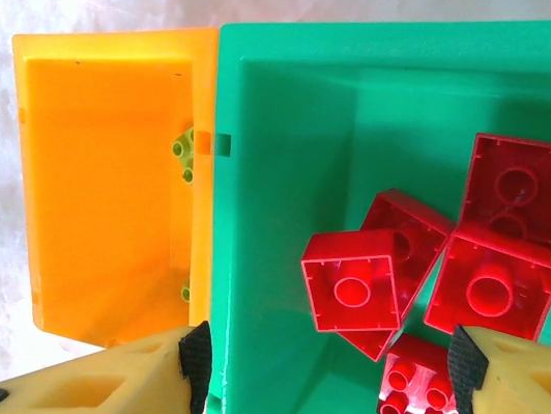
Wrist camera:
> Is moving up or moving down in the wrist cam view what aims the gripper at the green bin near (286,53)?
Up.
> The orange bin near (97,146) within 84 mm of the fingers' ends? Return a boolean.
False
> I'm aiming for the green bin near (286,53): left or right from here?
Left.
